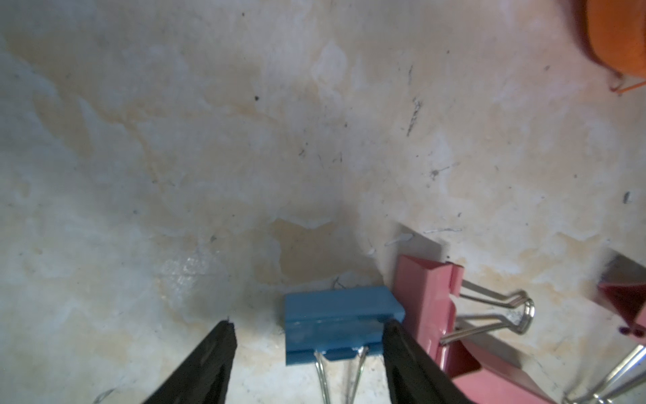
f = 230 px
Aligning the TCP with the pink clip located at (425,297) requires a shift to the right.
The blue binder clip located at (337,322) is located 11 mm from the end effector's fingertips.
